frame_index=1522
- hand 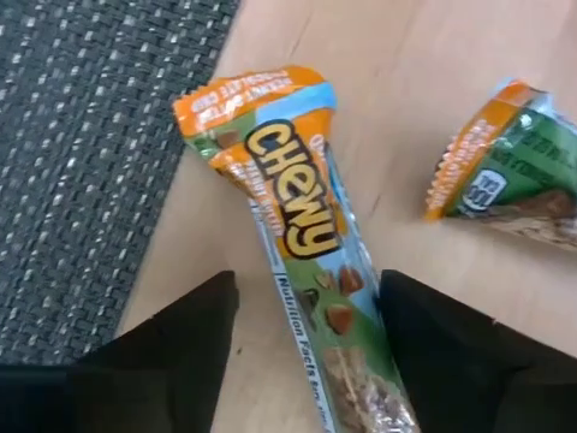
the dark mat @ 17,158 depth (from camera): 9.1cm
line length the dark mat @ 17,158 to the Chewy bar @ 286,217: 6.9cm
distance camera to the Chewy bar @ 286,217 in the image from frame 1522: 8.4cm
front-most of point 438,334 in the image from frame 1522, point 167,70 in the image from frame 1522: point 438,334 in the image from frame 1522
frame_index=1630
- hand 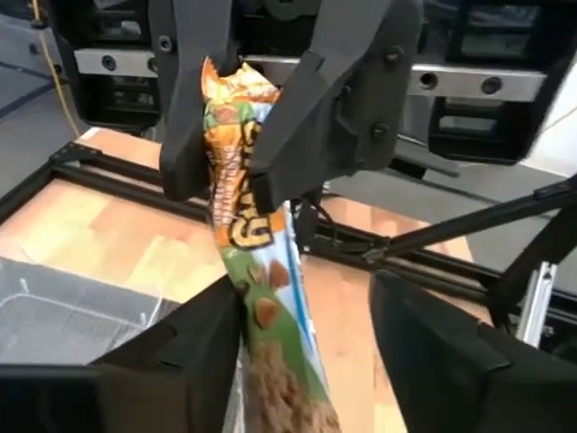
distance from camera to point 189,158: 9.9cm
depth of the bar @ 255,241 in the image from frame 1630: 9.4cm
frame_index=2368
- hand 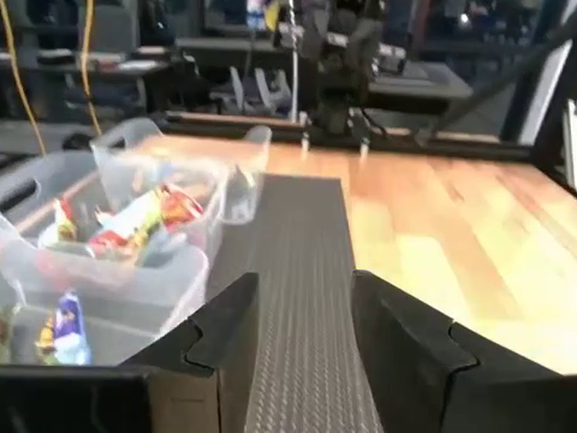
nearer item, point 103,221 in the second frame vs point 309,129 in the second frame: point 309,129 in the second frame
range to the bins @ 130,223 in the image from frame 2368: 35.6cm
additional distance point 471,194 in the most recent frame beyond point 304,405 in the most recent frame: 33.8cm
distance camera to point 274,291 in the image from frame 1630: 9.4cm
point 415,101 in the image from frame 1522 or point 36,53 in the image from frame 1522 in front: point 36,53 in the image from frame 1522
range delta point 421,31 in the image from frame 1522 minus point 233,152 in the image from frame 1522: 3.1cm
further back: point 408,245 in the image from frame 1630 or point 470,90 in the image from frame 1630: point 408,245 in the image from frame 1630
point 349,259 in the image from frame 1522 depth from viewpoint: 8.7cm
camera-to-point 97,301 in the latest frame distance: 28.7cm
